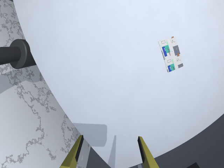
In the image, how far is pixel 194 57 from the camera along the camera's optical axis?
27.2cm

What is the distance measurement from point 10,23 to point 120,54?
1.984 ft

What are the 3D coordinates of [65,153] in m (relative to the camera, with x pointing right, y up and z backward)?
(-0.203, -0.308, -0.423)

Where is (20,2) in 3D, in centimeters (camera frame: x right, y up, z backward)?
(-29.5, 26.4, -22.5)

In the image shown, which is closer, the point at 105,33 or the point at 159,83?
the point at 105,33

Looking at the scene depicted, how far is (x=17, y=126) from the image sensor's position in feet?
0.902

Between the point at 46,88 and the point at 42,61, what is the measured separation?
11.88 inches

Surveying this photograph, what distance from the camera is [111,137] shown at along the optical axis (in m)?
0.336

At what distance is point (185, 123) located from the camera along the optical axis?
12.88 inches

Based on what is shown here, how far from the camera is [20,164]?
8.19 inches

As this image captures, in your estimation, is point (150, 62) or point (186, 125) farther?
point (186, 125)

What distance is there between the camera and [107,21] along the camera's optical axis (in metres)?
0.253

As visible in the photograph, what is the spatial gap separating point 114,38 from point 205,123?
451 mm

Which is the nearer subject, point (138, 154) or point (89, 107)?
point (89, 107)

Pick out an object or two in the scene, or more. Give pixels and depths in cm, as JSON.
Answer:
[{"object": "card", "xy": [171, 53], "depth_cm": 27.1}]

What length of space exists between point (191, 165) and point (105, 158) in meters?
2.322

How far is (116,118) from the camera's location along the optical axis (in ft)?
1.043

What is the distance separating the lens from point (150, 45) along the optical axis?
268mm
